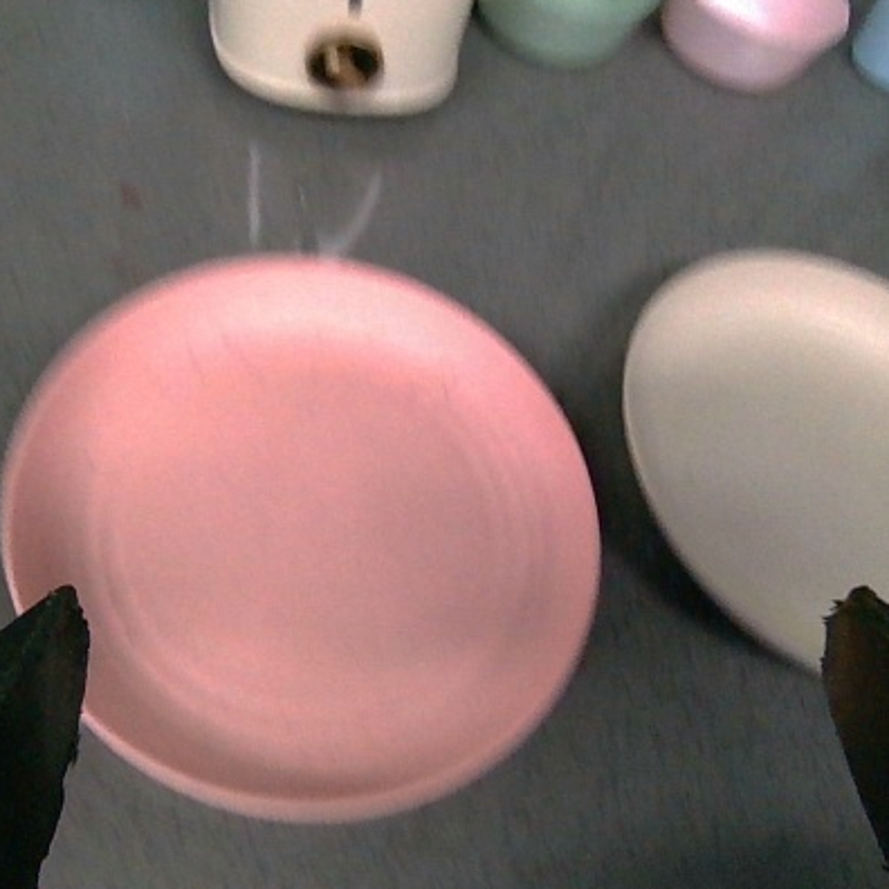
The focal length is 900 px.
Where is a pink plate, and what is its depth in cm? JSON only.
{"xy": [306, 488], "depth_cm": 36.8}
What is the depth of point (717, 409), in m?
0.424
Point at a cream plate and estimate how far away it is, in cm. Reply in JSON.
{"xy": [829, 443], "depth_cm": 42.6}
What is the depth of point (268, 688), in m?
0.320
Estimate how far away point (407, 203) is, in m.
0.467
